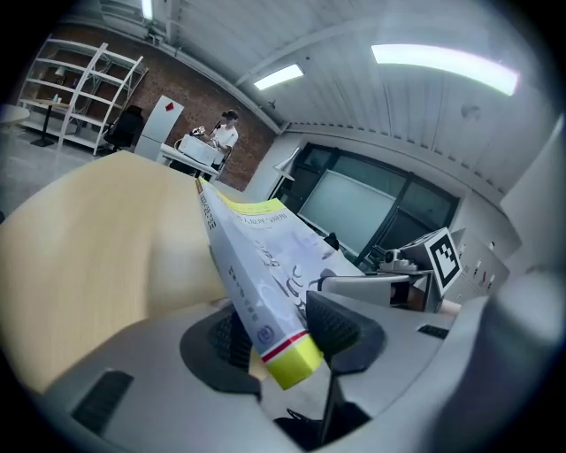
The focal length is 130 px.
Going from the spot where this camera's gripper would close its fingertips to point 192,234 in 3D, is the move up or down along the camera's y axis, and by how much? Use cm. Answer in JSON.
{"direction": "up", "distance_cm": 3.5}

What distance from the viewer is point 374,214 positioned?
2.058 m

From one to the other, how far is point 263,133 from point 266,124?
0.281m

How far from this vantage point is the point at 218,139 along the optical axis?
1.782 meters

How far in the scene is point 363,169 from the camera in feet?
7.834

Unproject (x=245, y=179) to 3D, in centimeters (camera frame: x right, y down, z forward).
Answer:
(-112.0, -148.3, 389.8)

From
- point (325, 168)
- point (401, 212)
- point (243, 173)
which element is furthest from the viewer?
point (243, 173)

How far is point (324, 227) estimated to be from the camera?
2611 millimetres

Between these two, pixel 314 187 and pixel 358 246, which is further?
pixel 314 187

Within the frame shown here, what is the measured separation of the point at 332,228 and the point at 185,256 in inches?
100.83

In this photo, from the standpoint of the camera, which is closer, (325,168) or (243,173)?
(325,168)

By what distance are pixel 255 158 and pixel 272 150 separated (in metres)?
0.580

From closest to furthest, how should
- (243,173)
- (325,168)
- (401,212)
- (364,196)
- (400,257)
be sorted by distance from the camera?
1. (400,257)
2. (401,212)
3. (364,196)
4. (325,168)
5. (243,173)

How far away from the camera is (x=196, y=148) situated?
4.531 feet

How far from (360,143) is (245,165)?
3026 millimetres

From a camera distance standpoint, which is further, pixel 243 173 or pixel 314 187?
pixel 243 173

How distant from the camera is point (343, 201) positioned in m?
2.454

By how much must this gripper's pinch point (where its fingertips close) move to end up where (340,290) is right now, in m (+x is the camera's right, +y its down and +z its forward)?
(0.056, 0.017, 0.023)

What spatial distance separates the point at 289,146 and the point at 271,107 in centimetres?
119.5

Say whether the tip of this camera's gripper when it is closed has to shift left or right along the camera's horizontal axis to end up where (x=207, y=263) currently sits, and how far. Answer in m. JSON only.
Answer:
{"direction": "left", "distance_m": 0.161}

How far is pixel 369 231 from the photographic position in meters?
2.072

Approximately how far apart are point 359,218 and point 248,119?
3655 mm

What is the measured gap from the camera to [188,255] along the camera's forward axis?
23.4 cm

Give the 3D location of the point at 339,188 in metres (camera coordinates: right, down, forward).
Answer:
(1.167, -0.786, 2.550)

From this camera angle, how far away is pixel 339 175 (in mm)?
2591

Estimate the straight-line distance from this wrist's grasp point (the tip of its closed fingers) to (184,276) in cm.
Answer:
19.1

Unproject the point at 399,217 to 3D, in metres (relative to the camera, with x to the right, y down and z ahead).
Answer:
(1.955, -0.170, 1.808)
